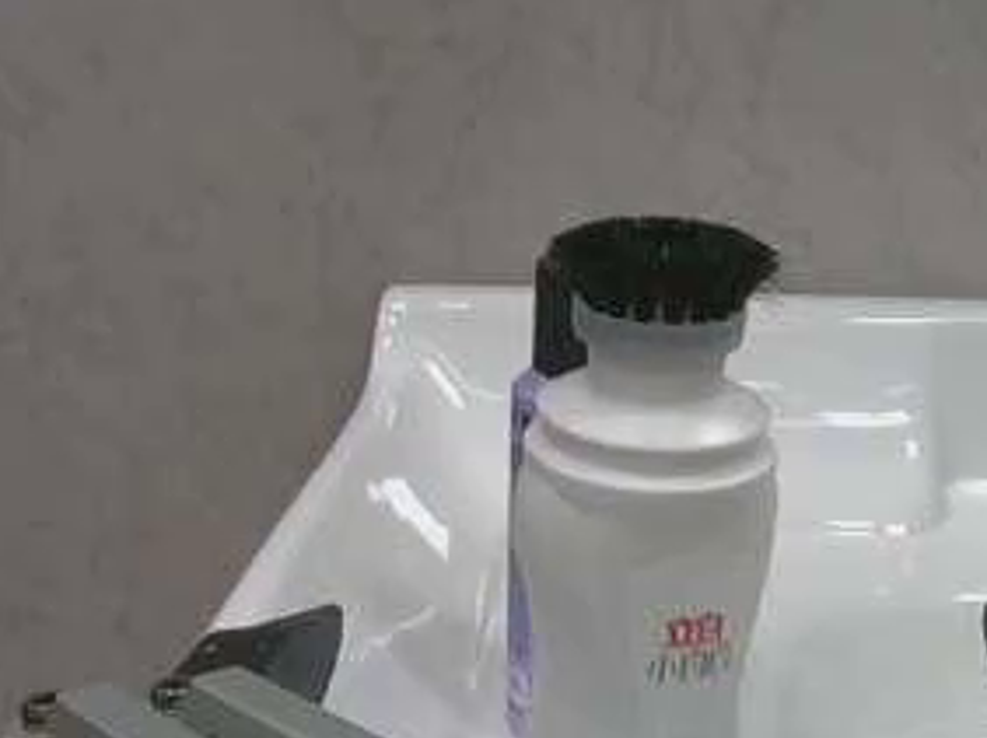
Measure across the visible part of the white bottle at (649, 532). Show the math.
Actual size ≈ 4.0 cm
Opposite edges: (516, 520), (767, 543)
Size in pixels = √((767 − 516)² + (543 − 520)²) = 252 px
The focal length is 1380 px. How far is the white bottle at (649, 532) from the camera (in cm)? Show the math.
Depth = focal length × actual size ÷ size in pixels = 1380 × 4.0 ÷ 252 = 21.9 cm
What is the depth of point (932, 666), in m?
0.442
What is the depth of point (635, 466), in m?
0.207
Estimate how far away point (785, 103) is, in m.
0.535
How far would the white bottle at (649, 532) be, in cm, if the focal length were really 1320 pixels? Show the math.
Depth = focal length × actual size ÷ size in pixels = 1320 × 4.0 ÷ 252 = 21.0 cm
